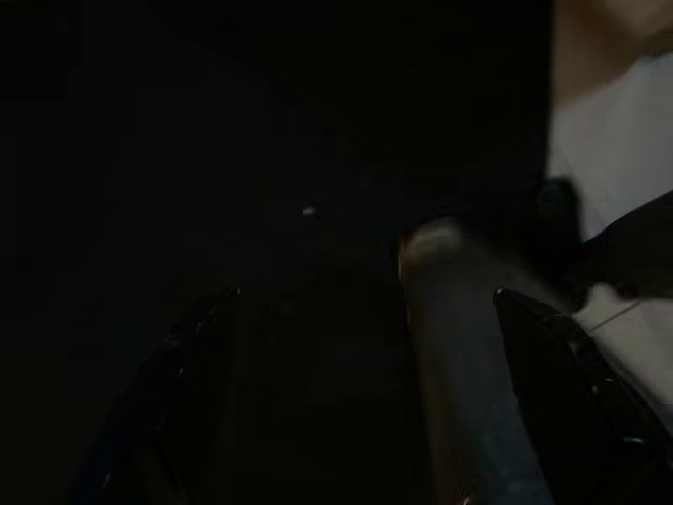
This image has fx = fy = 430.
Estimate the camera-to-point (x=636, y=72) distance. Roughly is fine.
roughly 63 cm
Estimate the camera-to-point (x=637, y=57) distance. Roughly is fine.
roughly 60 cm
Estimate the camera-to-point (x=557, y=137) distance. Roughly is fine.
roughly 64 cm
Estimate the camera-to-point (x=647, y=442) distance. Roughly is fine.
roughly 6 cm
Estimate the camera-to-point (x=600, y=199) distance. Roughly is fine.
roughly 64 cm
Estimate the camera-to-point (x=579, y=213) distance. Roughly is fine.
roughly 63 cm
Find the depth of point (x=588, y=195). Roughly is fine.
roughly 64 cm
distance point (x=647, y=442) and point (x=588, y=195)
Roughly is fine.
roughly 67 cm
